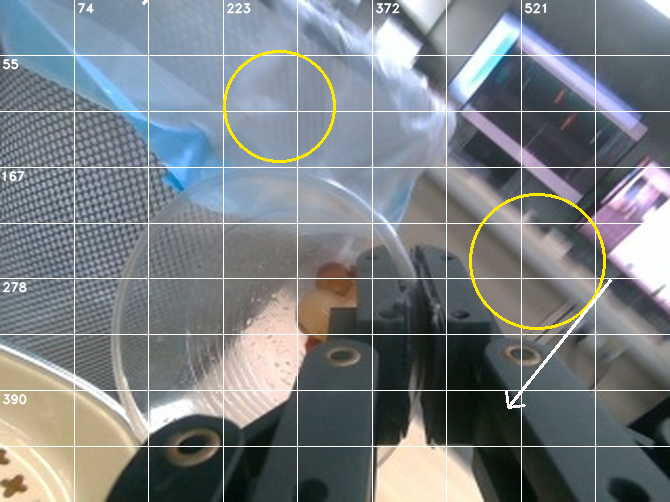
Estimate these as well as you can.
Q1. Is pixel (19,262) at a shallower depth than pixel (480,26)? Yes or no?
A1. yes

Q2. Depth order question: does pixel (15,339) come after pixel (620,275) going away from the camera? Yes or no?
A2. no

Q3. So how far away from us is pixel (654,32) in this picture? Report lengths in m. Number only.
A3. 2.2

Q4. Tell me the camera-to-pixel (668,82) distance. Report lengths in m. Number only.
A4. 2.2

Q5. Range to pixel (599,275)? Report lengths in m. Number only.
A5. 1.6

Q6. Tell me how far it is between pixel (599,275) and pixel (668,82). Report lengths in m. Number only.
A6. 1.3

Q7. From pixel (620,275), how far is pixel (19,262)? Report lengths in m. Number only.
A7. 1.8

